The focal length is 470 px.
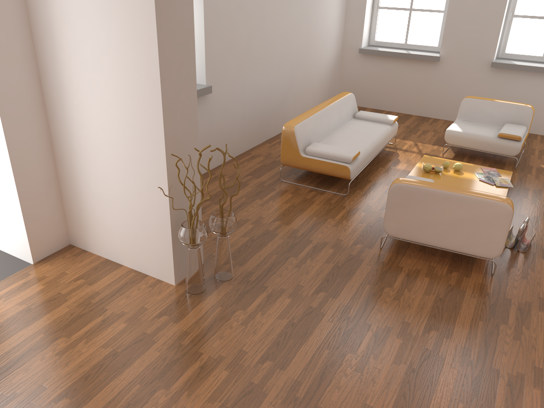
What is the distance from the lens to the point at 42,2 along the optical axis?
3.07 metres

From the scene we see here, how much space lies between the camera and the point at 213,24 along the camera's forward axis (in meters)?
4.94

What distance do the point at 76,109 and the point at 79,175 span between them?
520mm

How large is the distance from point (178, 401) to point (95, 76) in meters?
2.08

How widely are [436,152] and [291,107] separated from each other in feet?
7.15

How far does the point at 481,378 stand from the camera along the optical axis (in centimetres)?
276

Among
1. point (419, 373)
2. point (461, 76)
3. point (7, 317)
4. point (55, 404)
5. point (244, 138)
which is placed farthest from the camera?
point (461, 76)

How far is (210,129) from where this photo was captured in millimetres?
5333

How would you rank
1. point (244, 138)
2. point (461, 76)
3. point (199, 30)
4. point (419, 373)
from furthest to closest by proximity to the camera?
point (461, 76) → point (244, 138) → point (199, 30) → point (419, 373)

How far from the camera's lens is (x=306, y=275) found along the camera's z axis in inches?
144

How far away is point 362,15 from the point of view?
310 inches

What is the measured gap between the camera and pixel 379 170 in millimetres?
5685

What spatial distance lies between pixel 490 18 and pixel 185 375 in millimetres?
6806

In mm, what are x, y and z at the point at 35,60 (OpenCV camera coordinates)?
(-1654, -1001, 3292)

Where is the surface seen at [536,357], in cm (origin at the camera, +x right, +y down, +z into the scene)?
(165, 96, 293)

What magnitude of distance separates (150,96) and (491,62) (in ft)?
20.1

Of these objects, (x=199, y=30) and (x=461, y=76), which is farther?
(x=461, y=76)

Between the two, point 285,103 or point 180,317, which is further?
point 285,103

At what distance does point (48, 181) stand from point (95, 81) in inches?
39.4

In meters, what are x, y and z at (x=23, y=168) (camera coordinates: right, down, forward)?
(-1.80, -0.26, 3.41)

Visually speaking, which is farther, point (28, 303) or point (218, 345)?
point (28, 303)

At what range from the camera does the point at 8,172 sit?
3.37m

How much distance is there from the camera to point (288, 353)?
114 inches
